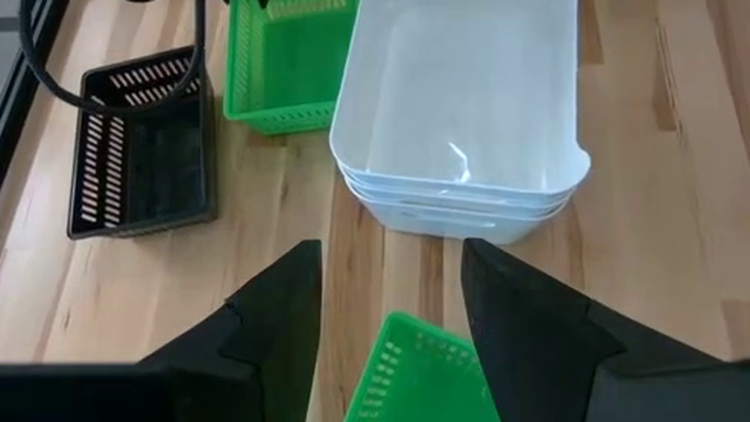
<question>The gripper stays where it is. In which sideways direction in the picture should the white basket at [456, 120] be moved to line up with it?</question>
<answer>left</answer>
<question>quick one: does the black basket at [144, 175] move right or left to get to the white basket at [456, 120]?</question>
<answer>right</answer>
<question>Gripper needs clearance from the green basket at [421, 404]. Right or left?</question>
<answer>left</answer>
